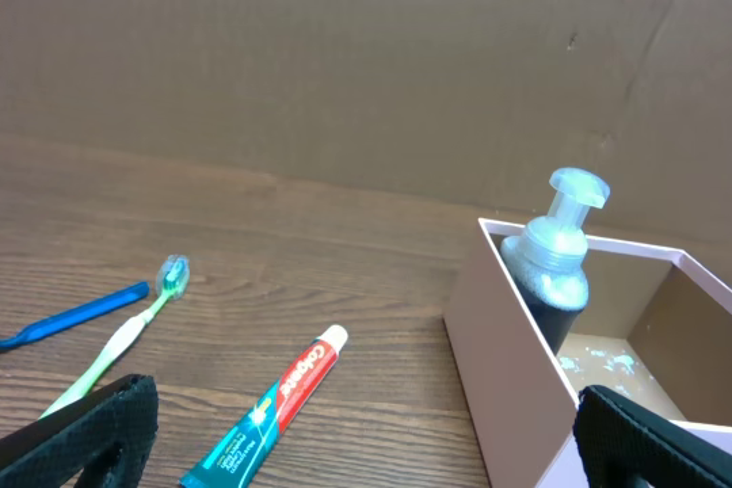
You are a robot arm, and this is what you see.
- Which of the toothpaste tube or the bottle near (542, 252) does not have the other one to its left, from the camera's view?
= the toothpaste tube
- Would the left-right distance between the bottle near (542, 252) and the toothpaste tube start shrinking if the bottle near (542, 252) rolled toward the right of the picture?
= no
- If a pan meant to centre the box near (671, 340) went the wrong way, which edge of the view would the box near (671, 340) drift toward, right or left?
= right
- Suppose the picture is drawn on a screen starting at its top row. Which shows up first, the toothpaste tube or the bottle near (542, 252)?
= the bottle
